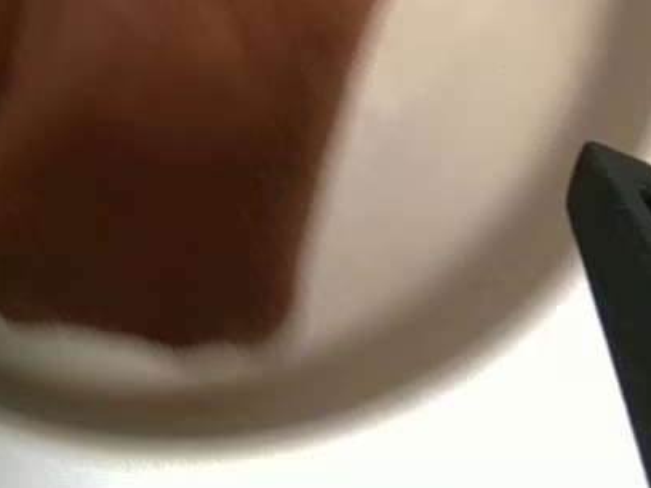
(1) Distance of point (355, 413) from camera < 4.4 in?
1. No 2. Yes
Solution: 1
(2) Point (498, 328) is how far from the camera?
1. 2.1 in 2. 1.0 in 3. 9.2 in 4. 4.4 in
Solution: 3
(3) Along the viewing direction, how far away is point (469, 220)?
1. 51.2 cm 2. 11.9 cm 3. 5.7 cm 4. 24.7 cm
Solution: 4
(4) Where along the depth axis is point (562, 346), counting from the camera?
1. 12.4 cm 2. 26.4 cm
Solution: 2
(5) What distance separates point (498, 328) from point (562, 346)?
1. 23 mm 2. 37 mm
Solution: 2
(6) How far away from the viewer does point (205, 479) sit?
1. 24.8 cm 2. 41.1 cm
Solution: 1
